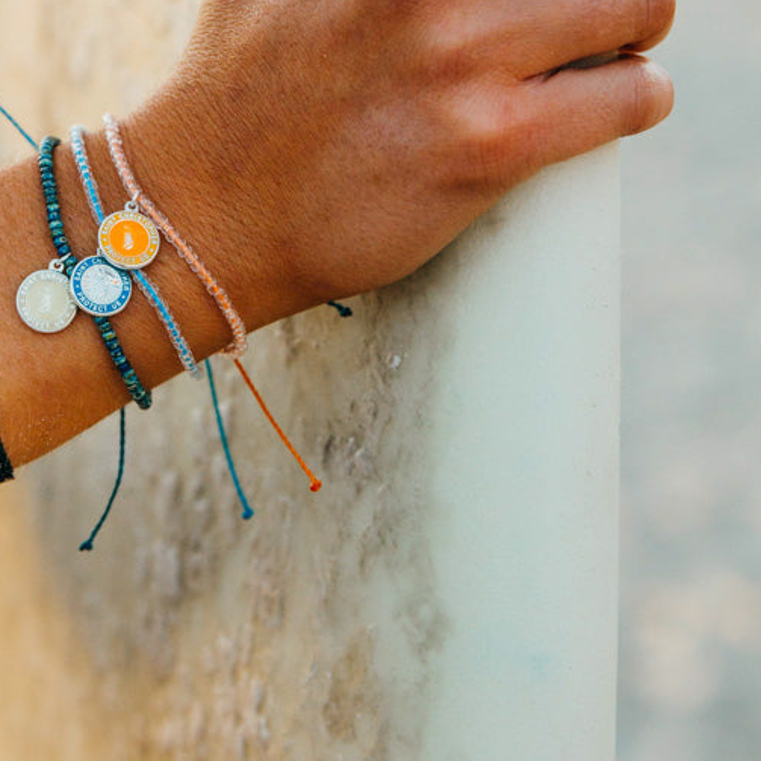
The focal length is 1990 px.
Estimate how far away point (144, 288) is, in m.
0.35
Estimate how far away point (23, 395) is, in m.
0.35
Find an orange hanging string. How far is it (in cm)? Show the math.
Position in the image: (277, 427)
Edges: (235, 360), (318, 489)
Apparent size = sqrt((318 - 235)**2 + (489 - 360)**2) = 153 px
True size ~ 3.0 cm
Depth = focal length * true size / apparent size = 1990 * 3.0 / 153 = 39.0 cm
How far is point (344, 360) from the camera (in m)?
0.39
